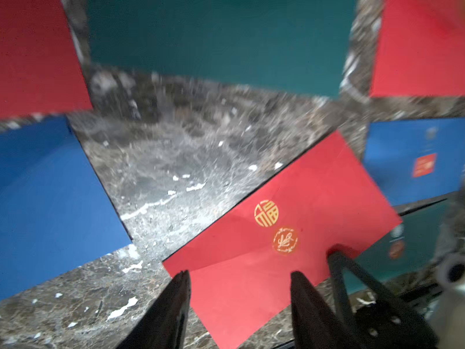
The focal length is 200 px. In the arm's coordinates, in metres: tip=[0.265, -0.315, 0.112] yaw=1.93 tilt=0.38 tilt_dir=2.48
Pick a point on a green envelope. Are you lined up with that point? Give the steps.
Green envelope: at (268, 44)
Where the gripper would land: (201, 197)
Error right in the image ≈ 0.064 m
Error up in the image ≈ 0.125 m
Image right, in the arm's axes = (cos(yaw), sin(yaw)) = (cos(1.93), sin(1.93)) = (-0.352, 0.936)
Image up, in the arm's axes = (-sin(yaw), cos(yaw)) = (-0.936, -0.352)
Move = error right × image right + error up × image up = 0.064 × (-0.352, 0.936) + 0.125 × (-0.936, -0.352) = (-0.140, 0.016) m
Goal = tip + move = (0.265, -0.315) + (-0.140, 0.016) = (0.125, -0.299) m
Distance to move = √((-0.140)² + 0.016²) = 0.141 m
Lined up (within 0.02 m)? 0.141 ≥ 0.02, so no
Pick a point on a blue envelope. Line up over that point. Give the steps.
Blue envelope: at (415, 159)
Where the gripper would land: (201, 197)
Error right in the image ≈ 0.289 m
Error up in the image ≈ 0.013 m
Image right, in the arm's axes = (cos(yaw), sin(yaw)) = (cos(1.93), sin(1.93)) = (-0.352, 0.936)
Image up, in the arm's axes = (-sin(yaw), cos(yaw)) = (-0.936, -0.352)
Move = error right × image right + error up × image up = 0.289 × (-0.352, 0.936) + 0.013 × (-0.936, -0.352) = (-0.114, 0.266) m
Goal = tip + move = (0.265, -0.315) + (-0.114, 0.266) = (0.151, -0.049) m
Distance to move = √((-0.114)² + 0.266²) = 0.289 m
Lined up before the move (within 0.02 m)? 0.289 ≥ 0.02, so no
